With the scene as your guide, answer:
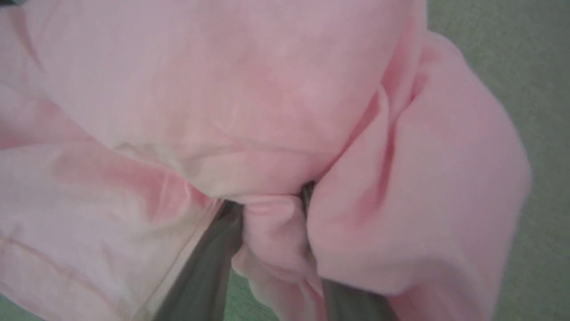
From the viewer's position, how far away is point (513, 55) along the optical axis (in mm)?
148

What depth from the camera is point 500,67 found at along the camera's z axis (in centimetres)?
14.7

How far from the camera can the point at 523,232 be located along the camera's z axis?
12.2cm

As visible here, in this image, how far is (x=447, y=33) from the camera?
0.15m

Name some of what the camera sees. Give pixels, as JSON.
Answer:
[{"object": "pink garment", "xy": [285, 111]}]

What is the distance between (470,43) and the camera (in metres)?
0.15

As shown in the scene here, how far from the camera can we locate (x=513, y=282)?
0.12 m

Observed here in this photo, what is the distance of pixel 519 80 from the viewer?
146mm
